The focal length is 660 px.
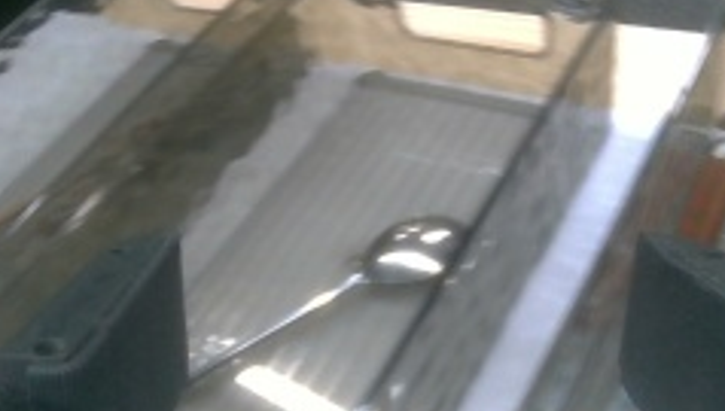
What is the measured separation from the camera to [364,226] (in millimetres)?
328

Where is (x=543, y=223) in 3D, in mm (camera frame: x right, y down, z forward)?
(75, 8, 279)

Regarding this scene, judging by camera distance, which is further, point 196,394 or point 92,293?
point 196,394

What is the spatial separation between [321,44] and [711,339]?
0.326 metres

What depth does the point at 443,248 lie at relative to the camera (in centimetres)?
30.2

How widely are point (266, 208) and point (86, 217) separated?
0.313 feet

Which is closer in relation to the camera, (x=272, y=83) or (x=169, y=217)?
(x=169, y=217)

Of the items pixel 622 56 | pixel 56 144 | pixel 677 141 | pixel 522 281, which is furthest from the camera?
pixel 56 144

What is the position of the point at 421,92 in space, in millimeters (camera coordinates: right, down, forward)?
(34, -64, 384)

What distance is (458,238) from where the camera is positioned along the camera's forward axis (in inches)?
11.92

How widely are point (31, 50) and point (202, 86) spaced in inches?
6.41

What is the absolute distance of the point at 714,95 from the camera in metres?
0.282

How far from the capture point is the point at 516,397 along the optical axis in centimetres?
25.3

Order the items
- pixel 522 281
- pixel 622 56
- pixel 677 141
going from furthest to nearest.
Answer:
pixel 622 56, pixel 522 281, pixel 677 141

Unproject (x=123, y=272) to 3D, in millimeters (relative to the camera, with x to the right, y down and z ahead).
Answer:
(-30, 9, 83)

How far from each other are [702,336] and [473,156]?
0.856ft

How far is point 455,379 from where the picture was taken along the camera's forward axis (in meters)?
0.239

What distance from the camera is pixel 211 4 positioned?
442 millimetres

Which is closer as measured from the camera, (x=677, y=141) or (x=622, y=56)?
(x=677, y=141)

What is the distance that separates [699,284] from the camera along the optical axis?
0.275ft

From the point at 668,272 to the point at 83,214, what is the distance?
0.257 metres

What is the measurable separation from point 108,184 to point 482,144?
0.185 metres

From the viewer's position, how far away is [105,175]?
29.7 cm
